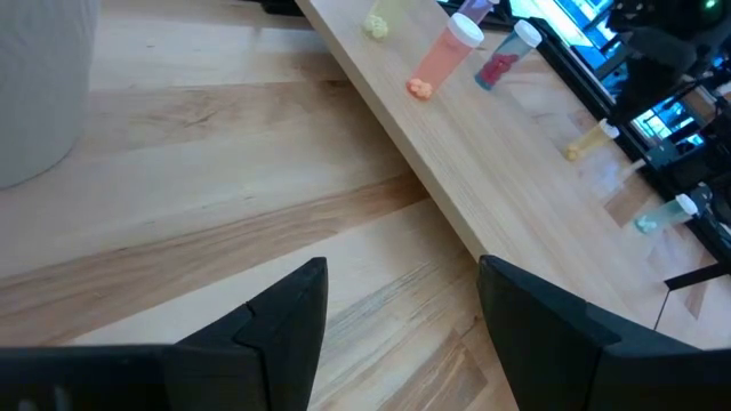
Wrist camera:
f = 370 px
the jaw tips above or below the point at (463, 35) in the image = Below
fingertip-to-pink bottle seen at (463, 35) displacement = Right 0.053 m, up 0.081 m, forward 0.179 m
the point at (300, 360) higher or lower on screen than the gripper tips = Lower
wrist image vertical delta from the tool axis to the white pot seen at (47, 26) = Up 0.072 m
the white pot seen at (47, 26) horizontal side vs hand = Left
